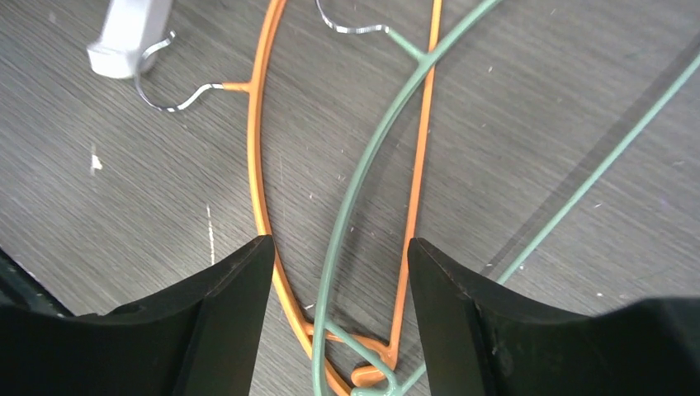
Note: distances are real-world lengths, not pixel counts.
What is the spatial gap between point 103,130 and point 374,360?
0.817 ft

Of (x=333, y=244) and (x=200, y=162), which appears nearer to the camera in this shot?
(x=333, y=244)

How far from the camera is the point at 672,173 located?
0.199m

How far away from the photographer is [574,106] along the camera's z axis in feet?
0.684

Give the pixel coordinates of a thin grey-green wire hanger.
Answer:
(363, 165)

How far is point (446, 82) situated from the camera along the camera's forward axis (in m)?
0.222

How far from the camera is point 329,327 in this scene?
8.35 inches

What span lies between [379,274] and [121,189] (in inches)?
7.63

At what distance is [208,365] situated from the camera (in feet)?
0.258

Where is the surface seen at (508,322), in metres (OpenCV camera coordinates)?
(0.027, 0.020, 0.058)

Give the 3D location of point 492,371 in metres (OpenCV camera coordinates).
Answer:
(0.027, 0.031, 0.065)

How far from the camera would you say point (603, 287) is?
0.202 m

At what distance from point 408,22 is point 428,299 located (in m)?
0.186

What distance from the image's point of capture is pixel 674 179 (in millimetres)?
198

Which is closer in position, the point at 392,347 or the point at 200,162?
the point at 392,347

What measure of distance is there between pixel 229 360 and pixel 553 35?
0.242 m

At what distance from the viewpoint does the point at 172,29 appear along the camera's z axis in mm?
256
